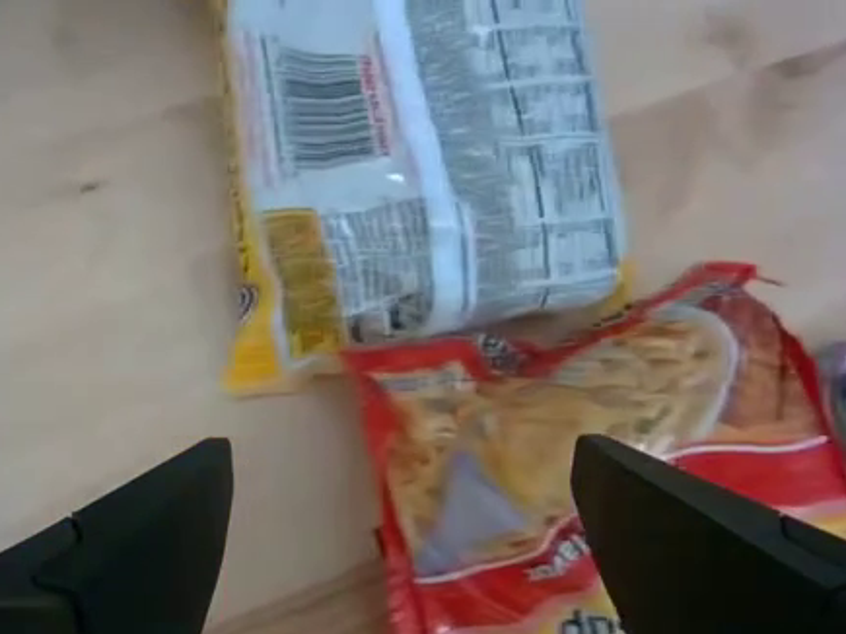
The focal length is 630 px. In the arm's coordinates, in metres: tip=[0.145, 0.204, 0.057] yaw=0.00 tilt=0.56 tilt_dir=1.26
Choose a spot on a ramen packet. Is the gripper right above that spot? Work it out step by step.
Ramen packet: pixel (687, 380)
Going straight down, the gripper lands at: (345, 469)
Gap right in the picture ≈ 0.080 m
Gap up in the picture ≈ 0.022 m
Picture right, in the arm's axes = (cos(yaw), sin(yaw)) = (cos(0.00), sin(0.00)) = (1.000, 0.000)
Picture up, in the arm's axes = (-sin(yaw), cos(yaw)) = (0.000, 1.000)
Move = gap right * picture right + gap up * picture up = 0.080 * (1.000, 0.000) + 0.022 * (0.000, 1.000) = (0.080, 0.022) m
Target = tip + move = (0.145, 0.204) + (0.080, 0.022) = (0.225, 0.226) m
Length of the move = sqrt(0.080^2 + 0.022^2) = 0.083 m
Lined up (within 0.02 m)? 0.083 >= 0.02, so no
